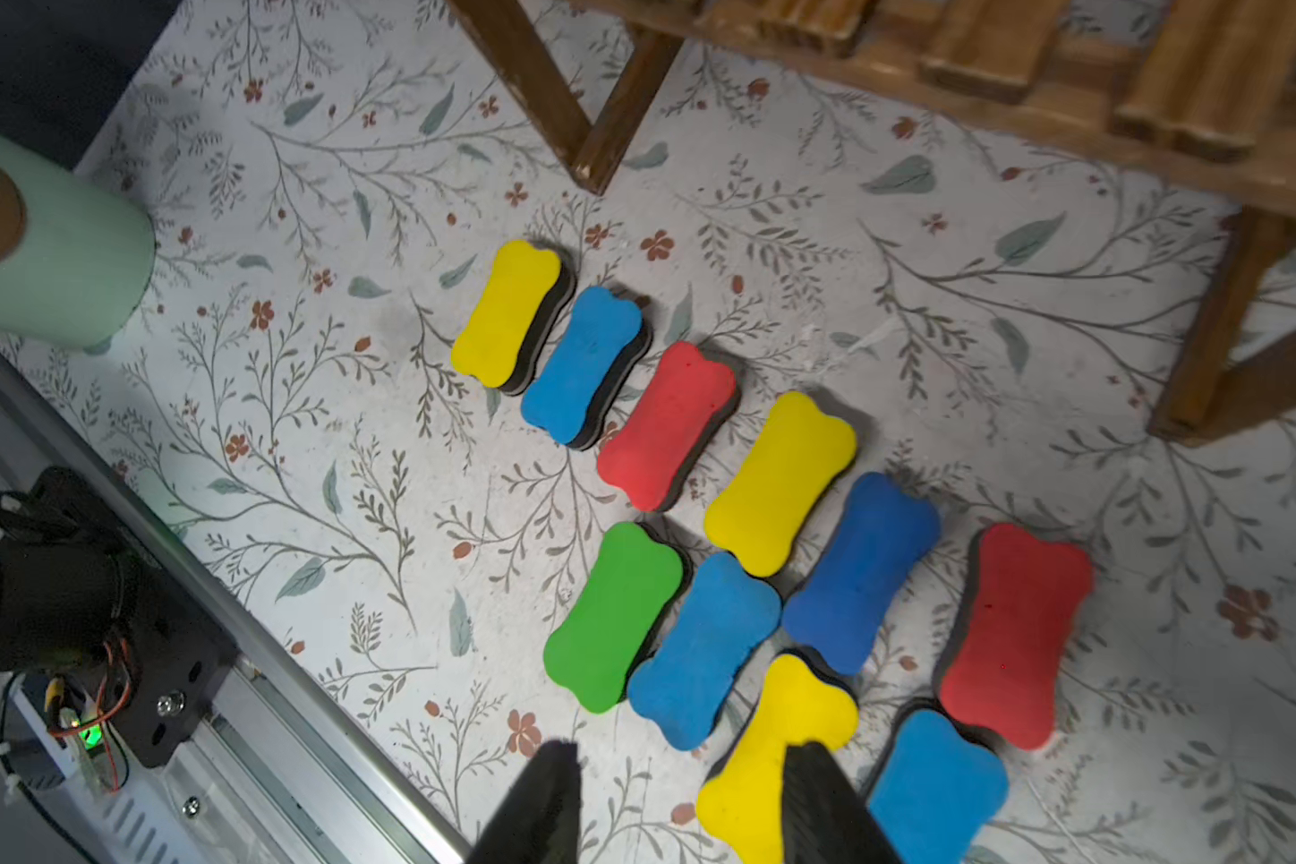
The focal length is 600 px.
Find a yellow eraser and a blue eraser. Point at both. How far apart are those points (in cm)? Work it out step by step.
Yellow eraser: at (805, 449), depth: about 25.5 cm
Blue eraser: at (679, 683), depth: about 24.7 cm
Offset across the image: about 10.4 cm
Depth offset = 25.5 - 24.7 = 0.8 cm
Straight-line distance = sqrt(offset across the image^2 + depth offset^2) = sqrt(10.4^2 + 0.8^2) = 10.4 cm
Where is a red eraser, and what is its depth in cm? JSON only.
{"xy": [1031, 579], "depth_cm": 22.2}
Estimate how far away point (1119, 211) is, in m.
0.261
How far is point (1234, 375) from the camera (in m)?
0.207
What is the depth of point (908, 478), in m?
0.261
